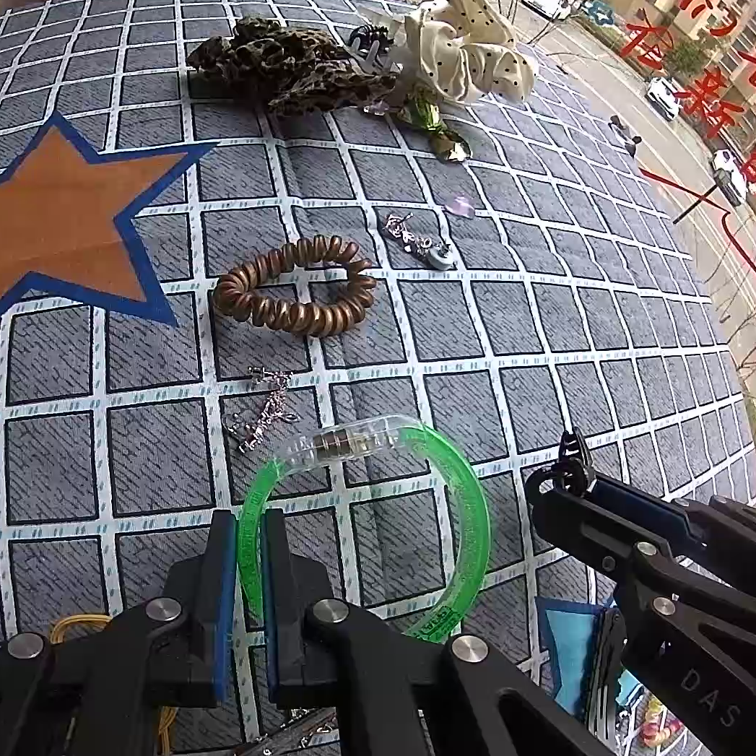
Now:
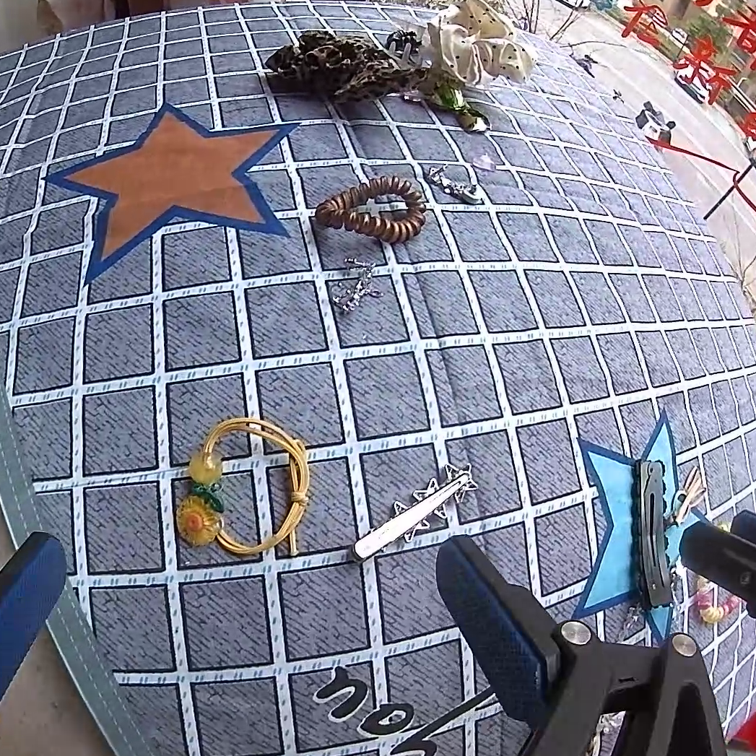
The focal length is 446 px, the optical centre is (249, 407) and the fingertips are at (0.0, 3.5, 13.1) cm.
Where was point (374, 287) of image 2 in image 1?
[288, 408]
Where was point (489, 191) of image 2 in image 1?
[463, 249]
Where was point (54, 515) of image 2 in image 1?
out of view
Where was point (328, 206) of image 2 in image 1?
[233, 282]
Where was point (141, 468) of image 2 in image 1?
out of view
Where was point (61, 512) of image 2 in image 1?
out of view
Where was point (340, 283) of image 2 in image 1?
[240, 400]
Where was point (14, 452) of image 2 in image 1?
out of view
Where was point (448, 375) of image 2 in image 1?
[378, 538]
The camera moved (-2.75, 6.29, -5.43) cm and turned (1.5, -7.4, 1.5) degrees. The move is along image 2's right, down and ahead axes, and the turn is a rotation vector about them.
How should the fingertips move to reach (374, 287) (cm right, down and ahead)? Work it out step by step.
In image 1: (288, 408)
Lens distortion: small
Corrected for the turn = (288, 408) rotated by (-1.5, 7.4, -1.5) degrees = (347, 418)
Disparity in y = 418 - 287 = 131 px
Pixels from centre = 418 - 407 = 11 px
Depth = (focal length × move down - pixels from centre × move ahead) / disparity = (446 × 6.29 - 11 × (-5.43)) / 131 = (2805.34 - (-59.73)) / 131 = 2865.07 / 131 = 21.9 cm
Right of the camera ≈ 6.5 cm
Down from the camera ≈ -6.2 cm
From the fingertips = (right, down, depth) - fingertips = (6.5, -6.2, 21.9) - (0.0, 3.5, 13.1) = (6.5, -9.7, 8.8) cm
Between the fingers? no
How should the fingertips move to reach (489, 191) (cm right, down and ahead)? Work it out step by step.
In image 1: (463, 249)
Lens distortion: too large to triangulate
Estimated depth ≈ 22.9 cm
Right of the camera ≈ 15.2 cm
Down from the camera ≈ -13.7 cm
From the fingertips = (right, down, depth) - fingertips = (15.2, -13.7, 22.9) - (0.0, 3.5, 13.1) = (15.2, -17.2, 9.8) cm
Between the fingers? no
